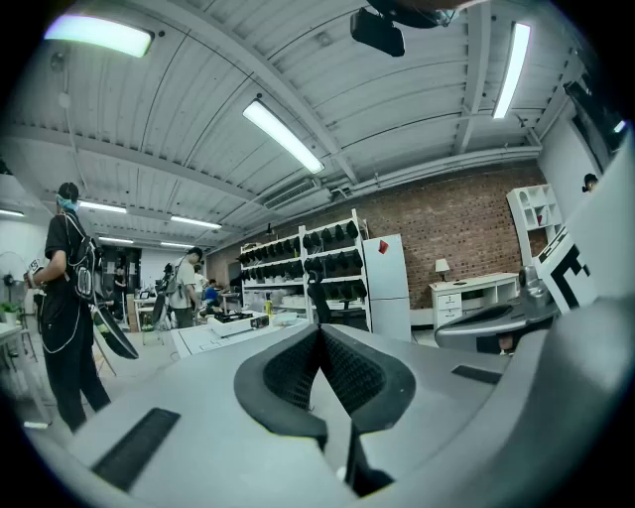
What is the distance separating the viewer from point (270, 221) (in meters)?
4.228

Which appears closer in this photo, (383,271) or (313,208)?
(383,271)

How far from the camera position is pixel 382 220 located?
2688 mm

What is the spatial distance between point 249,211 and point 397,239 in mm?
3763

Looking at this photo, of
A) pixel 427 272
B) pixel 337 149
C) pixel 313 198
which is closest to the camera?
pixel 337 149

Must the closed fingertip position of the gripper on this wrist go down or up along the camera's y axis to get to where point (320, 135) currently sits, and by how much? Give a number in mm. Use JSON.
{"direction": "up", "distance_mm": 1504}

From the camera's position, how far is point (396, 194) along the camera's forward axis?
257.7cm

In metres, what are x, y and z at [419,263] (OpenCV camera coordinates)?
(1.785, 0.216, 2.287)

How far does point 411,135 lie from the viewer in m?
1.754

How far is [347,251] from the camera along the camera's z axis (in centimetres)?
227.2

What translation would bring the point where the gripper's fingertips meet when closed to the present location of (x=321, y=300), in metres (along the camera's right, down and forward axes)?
(0.069, 0.580, 1.758)

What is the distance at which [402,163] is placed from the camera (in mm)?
2435

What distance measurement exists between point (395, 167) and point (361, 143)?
1107 mm

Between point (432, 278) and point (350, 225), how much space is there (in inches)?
66.22

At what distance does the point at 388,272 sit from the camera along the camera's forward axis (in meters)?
1.970

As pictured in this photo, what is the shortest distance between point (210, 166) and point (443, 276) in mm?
4328

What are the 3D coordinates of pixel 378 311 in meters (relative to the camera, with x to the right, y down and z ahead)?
(0.905, 0.871, 1.988)

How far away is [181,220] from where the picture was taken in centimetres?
272.1

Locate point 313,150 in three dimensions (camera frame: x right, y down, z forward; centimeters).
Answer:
(-4.6, -159.4, 210.7)

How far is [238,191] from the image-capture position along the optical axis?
2.746m

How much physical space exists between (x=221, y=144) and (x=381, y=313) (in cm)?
333.9

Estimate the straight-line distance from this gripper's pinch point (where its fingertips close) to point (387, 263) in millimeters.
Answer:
2130

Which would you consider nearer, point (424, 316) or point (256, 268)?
point (424, 316)

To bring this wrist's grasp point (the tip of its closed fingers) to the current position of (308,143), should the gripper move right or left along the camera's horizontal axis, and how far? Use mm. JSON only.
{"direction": "left", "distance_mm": 125}

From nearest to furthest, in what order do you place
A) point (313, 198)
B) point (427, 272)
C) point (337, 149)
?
1. point (337, 149)
2. point (427, 272)
3. point (313, 198)

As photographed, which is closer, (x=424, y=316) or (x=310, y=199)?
(x=424, y=316)

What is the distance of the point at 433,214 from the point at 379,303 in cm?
182.0
